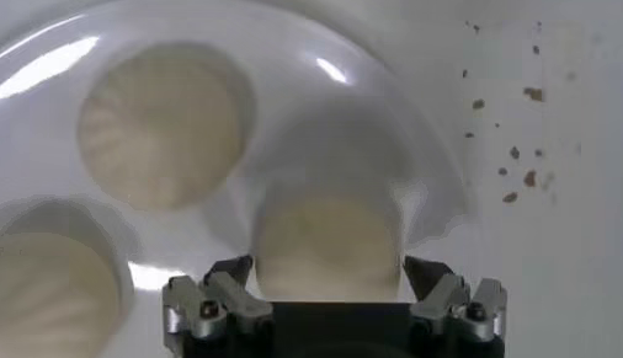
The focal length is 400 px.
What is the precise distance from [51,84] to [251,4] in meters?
0.112

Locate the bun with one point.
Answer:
(326, 242)

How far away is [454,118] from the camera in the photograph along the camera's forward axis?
0.846ft

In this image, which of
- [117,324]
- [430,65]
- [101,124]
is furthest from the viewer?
[430,65]

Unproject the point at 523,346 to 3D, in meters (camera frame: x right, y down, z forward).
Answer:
(0.140, 0.110, 0.267)

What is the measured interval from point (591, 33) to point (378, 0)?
0.497 ft

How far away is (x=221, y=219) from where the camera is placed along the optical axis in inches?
9.12

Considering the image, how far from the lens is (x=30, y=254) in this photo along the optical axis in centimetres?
19.7

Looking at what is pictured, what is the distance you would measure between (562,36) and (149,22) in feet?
0.858

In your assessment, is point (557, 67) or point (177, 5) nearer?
point (177, 5)

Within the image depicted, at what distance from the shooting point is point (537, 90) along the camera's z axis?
0.266 meters

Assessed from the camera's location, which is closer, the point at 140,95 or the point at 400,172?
the point at 140,95

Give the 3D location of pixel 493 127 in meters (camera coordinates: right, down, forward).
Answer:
(0.118, -0.034, 0.262)

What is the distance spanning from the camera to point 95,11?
0.201m

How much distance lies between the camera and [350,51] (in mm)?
221

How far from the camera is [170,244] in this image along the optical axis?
22.8 centimetres

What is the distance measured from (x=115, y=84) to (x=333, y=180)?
127mm

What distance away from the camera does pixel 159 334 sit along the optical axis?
0.228 metres
